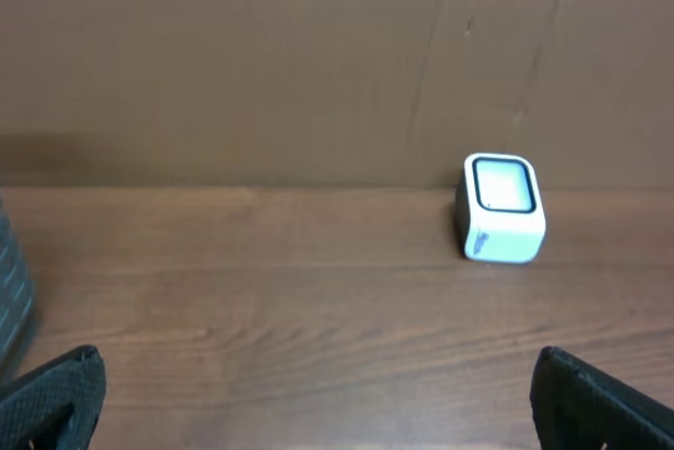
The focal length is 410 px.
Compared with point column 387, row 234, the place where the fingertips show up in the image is lower.
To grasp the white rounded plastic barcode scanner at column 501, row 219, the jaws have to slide right.
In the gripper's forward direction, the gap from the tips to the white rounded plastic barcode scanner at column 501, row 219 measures 365mm.
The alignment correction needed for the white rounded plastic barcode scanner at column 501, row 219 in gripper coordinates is 223mm to the right and 132mm down.
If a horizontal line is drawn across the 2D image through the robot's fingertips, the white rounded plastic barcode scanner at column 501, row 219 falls above it.
